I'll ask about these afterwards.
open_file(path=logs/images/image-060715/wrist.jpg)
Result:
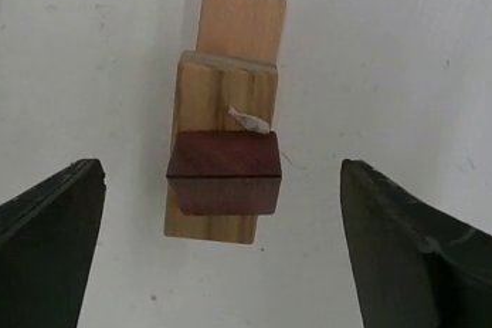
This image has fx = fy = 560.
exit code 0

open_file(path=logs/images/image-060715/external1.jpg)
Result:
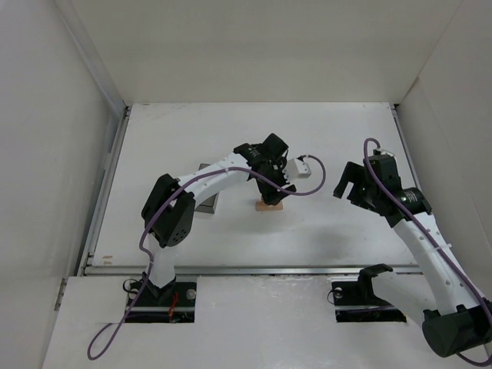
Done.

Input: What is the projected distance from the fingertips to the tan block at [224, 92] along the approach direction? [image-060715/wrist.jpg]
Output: 23 mm
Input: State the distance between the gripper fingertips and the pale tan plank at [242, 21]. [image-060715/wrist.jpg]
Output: 69 mm
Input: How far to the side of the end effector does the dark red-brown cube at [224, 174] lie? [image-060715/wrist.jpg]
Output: 2 mm right
